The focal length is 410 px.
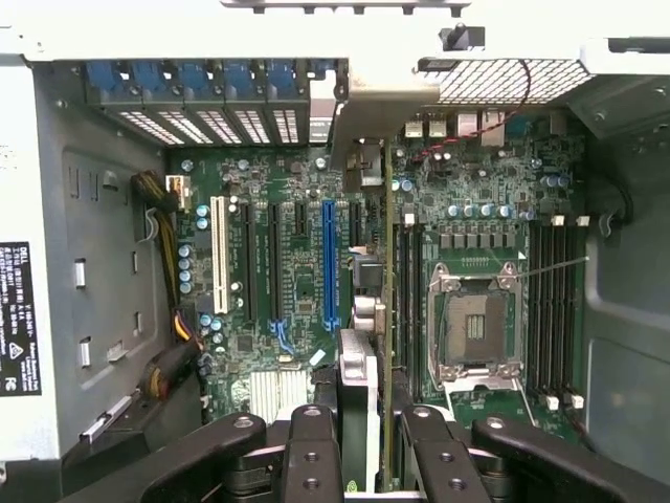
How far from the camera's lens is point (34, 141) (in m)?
0.164

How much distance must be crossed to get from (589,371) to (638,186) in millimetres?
150

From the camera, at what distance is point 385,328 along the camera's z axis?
130 mm

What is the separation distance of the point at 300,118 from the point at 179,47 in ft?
0.291

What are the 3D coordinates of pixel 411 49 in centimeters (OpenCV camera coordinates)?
(3.2, -8.4, 16.6)

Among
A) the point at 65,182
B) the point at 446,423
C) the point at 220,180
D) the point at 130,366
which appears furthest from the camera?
the point at 220,180

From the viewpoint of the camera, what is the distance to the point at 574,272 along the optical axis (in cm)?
32.8

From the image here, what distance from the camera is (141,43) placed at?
0.159 meters

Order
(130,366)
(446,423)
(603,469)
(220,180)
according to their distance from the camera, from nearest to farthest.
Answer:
(603,469) < (446,423) < (130,366) < (220,180)

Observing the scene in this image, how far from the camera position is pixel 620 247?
0.975ft

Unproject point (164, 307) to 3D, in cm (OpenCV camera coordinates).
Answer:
(-12.5, 3.8, 30.5)

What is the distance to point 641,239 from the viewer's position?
0.908 ft

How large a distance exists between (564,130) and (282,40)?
0.234 meters

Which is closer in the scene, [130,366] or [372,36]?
[372,36]

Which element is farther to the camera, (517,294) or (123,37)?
(517,294)

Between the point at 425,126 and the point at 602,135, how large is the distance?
117 mm

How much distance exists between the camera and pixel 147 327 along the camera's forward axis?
0.894 ft

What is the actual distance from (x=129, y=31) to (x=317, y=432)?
0.531 feet

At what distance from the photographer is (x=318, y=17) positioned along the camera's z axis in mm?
163

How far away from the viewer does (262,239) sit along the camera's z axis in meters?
0.314

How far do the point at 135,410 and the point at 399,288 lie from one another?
19.6cm

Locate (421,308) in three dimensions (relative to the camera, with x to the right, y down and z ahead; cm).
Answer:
(6.9, 4.1, 32.3)
